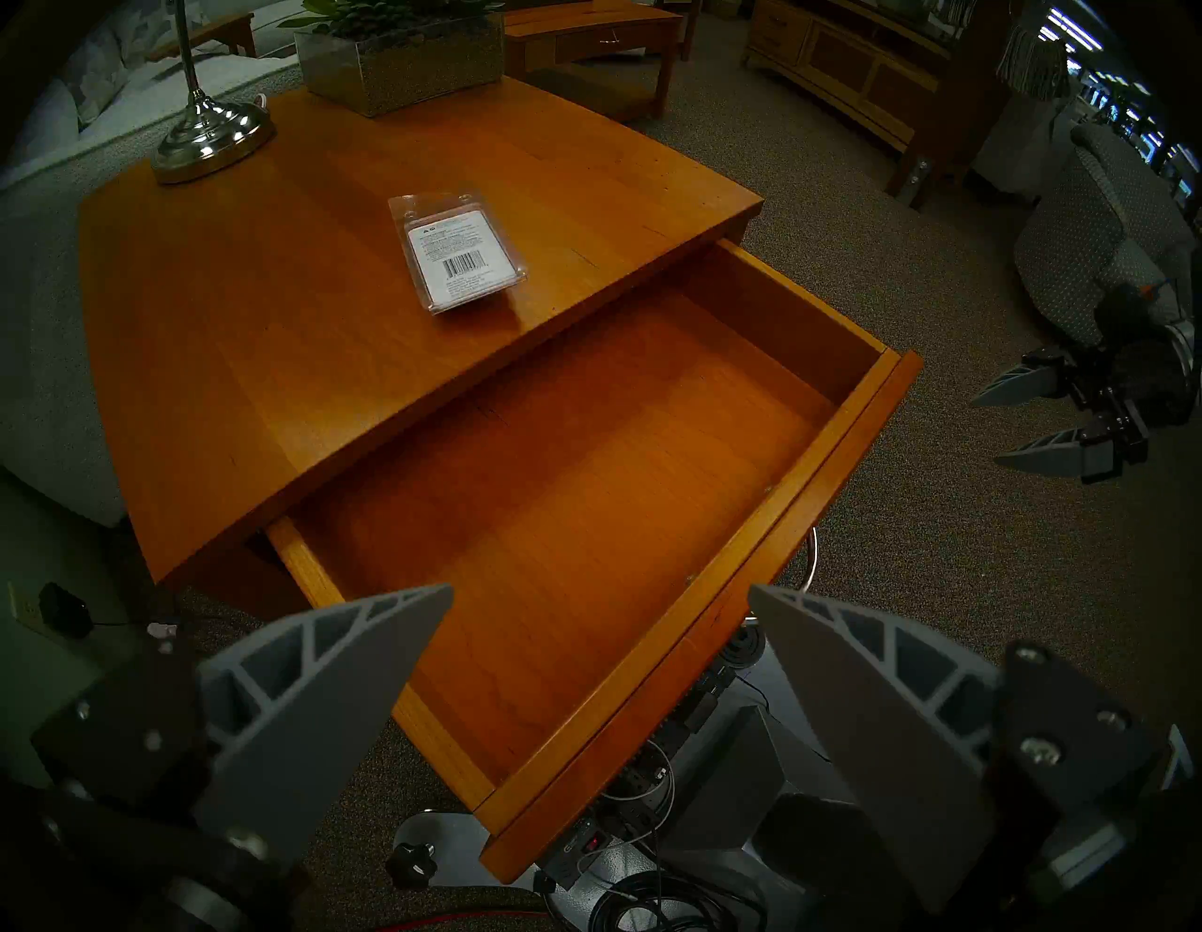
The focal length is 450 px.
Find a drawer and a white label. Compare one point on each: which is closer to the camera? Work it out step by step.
Drawer: pixel (603, 496), depth ≈ 35.6 cm
White label: pixel (465, 263), depth ≈ 29.8 cm
Depths: 29.8 < 35.6
Closer to the camera: white label
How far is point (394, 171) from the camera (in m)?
0.386
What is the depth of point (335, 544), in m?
0.312
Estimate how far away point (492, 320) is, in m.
0.299
